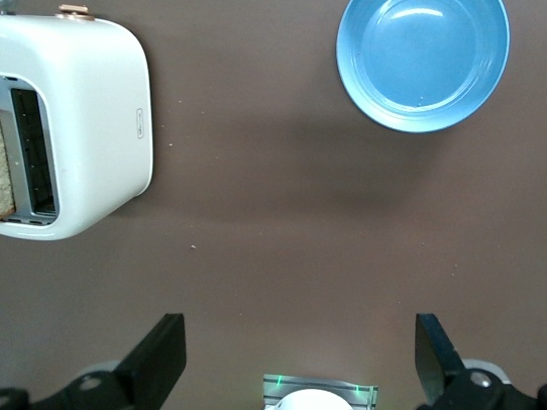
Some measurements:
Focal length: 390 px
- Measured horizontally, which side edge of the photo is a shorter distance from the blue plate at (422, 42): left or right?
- Right
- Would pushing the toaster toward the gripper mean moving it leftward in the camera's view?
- No
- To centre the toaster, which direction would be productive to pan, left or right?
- Left
